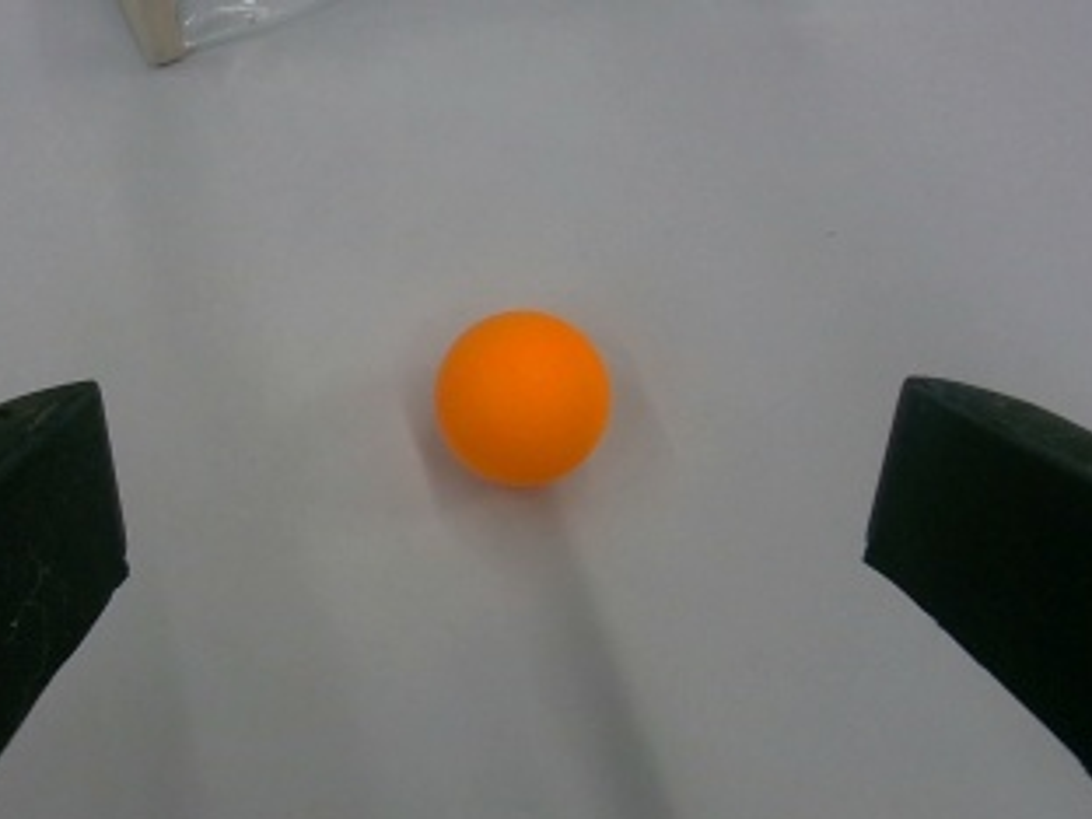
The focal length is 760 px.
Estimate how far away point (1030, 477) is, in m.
0.069
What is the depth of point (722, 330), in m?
0.201
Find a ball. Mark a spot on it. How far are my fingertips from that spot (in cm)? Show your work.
Where the fingertips would meet: at (499, 478), depth ≈ 11.2 cm
Ball: at (523, 400), depth ≈ 16.1 cm
Ahead = object depth − fingertip depth = 16.1 − 11.2 = 4.9 cm
Right of the fingertips ≈ 0.9 cm
Down from the fingertips ≈ -1.3 cm
Straight-line distance = √(ahead² + right² + down²) = √(4.9² + 0.9² + (-1.3)²) = 5.1 cm
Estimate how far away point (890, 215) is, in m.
0.213
